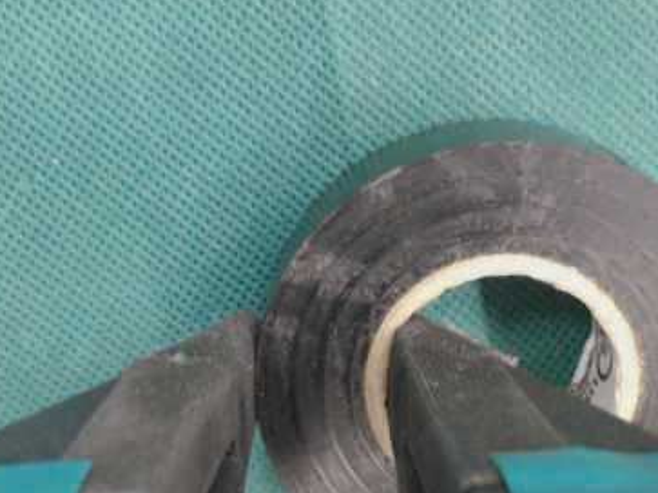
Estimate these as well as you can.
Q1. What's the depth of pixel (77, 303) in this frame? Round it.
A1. I'd estimate 17 centimeters.

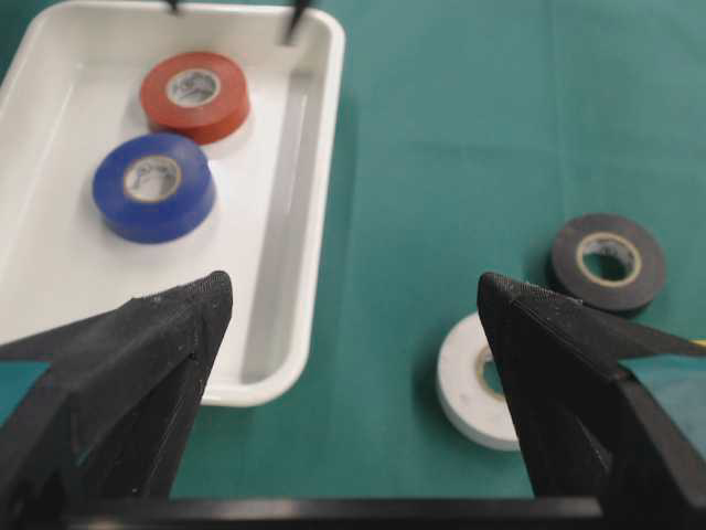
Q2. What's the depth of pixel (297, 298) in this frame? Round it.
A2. I'd estimate 38 centimeters.

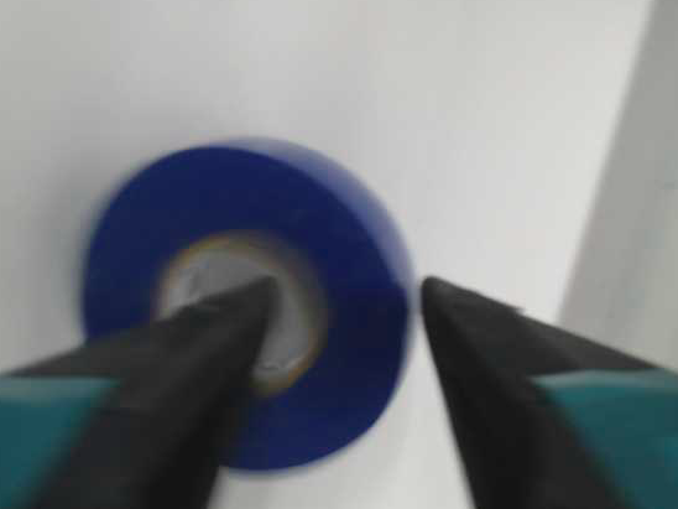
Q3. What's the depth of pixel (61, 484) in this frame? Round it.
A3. I'd estimate 8 centimeters.

